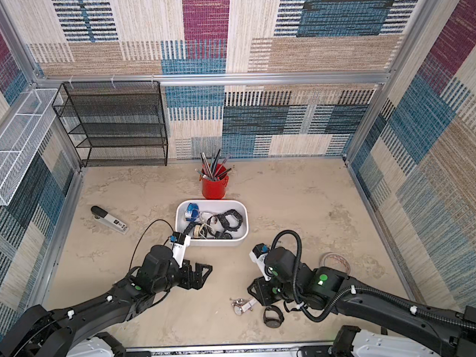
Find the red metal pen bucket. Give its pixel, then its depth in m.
(214, 177), 1.068 m
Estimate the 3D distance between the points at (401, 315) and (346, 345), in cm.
22.4
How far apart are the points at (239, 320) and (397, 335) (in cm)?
42.1
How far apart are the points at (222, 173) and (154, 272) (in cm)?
49.9
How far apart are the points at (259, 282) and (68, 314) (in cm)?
44.0
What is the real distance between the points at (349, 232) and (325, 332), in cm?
36.3
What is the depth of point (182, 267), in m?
0.761
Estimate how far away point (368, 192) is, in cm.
114.3
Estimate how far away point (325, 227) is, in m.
1.022
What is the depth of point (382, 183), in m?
1.055
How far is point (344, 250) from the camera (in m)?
0.964
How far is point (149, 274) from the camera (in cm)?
66.4
